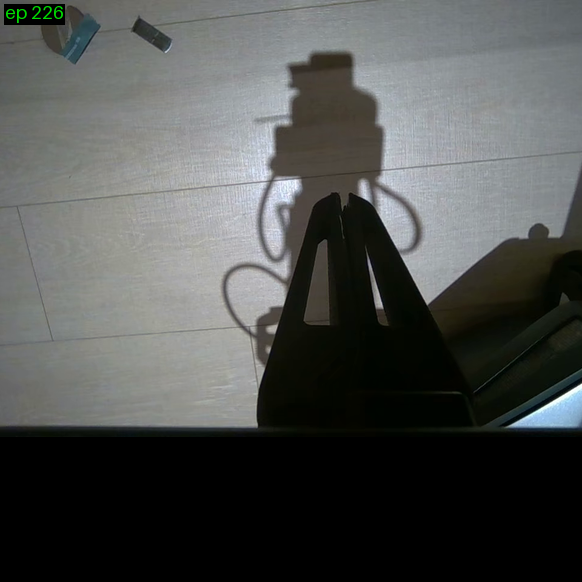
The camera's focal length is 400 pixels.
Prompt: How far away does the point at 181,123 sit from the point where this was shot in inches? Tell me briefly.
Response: The camera is 19.5 inches from the point at 181,123.

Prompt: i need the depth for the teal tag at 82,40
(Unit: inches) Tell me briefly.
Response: Depth: 18.8 inches.

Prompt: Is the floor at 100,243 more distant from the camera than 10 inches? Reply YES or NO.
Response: YES

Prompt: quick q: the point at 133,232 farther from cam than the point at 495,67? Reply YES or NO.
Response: YES

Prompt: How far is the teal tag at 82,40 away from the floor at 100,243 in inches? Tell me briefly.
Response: Around 9.9 inches, point to point.

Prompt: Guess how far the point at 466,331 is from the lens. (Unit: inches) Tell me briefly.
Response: The camera is 20.9 inches from the point at 466,331.

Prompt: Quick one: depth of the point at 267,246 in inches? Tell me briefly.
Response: Estimated at 20.6 inches.

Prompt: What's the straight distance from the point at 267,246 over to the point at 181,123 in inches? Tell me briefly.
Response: About 7.4 inches apart.

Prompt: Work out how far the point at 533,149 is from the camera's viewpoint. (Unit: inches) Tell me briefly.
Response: About 18.7 inches.

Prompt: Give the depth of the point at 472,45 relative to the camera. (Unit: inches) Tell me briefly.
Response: The depth is 17.9 inches.

